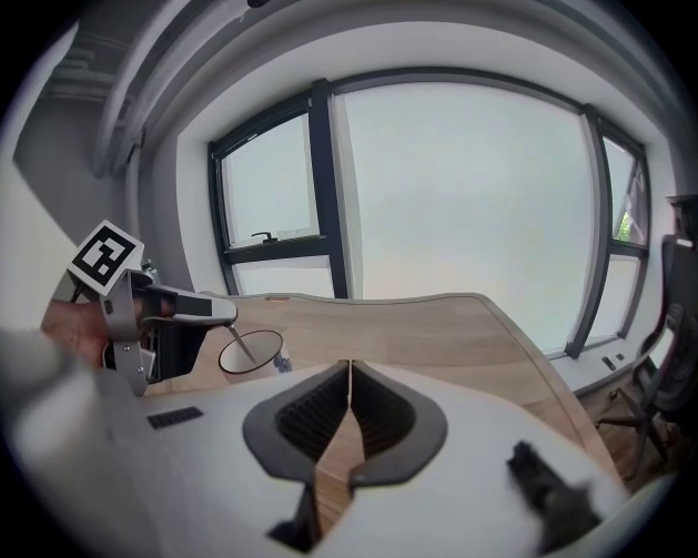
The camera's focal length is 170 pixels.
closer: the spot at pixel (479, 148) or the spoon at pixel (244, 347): the spoon at pixel (244, 347)
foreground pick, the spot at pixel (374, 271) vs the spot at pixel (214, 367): the spot at pixel (214, 367)
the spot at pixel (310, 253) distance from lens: 0.896 m
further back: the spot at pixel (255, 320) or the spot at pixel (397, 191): the spot at pixel (397, 191)
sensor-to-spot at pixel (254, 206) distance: 0.971 m
